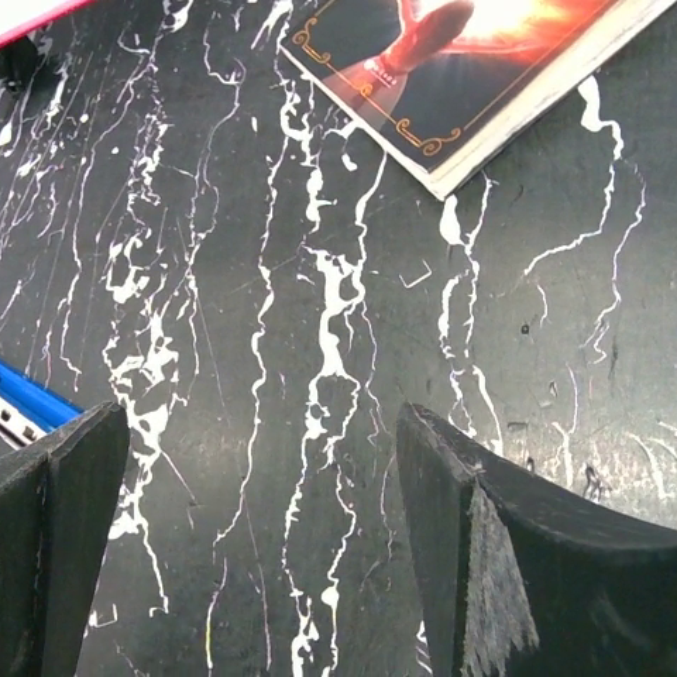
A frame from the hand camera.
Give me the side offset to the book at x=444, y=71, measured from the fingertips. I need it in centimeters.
Right: 8.1 cm
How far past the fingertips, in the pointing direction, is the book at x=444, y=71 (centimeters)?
~19.1 cm
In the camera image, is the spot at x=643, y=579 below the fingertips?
Yes
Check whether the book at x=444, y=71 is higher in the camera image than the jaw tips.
Yes
